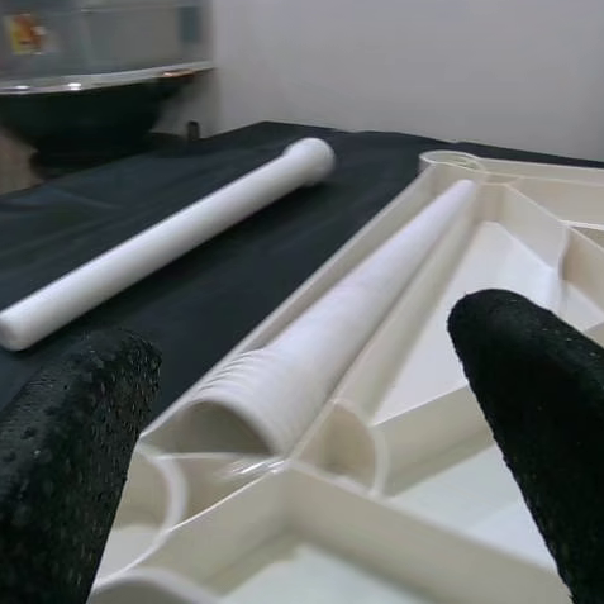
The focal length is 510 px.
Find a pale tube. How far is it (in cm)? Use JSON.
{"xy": [305, 163], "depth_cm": 56.2}
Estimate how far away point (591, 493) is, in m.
0.07
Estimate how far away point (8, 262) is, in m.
0.44
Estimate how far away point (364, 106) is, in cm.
83.7
